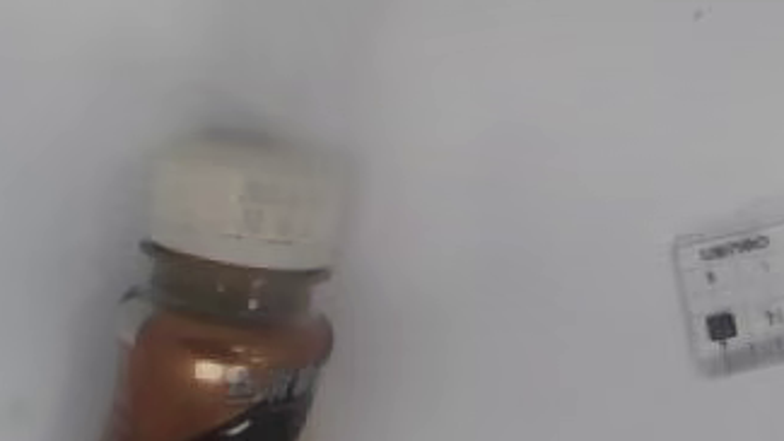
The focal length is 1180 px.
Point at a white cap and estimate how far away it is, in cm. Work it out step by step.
Position in the image: (237, 198)
Edges: (153, 186), (337, 212)
Size in the image = √((337 − 153)² + (212 − 186)²) = 186 px
Actual size ≈ 3.1 cm
Depth = focal length × actual size ÷ size in the image = 1180 × 3.1 ÷ 186 = 19.7 cm
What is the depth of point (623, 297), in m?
0.233
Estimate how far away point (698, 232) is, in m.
0.229
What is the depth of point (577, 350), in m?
0.236
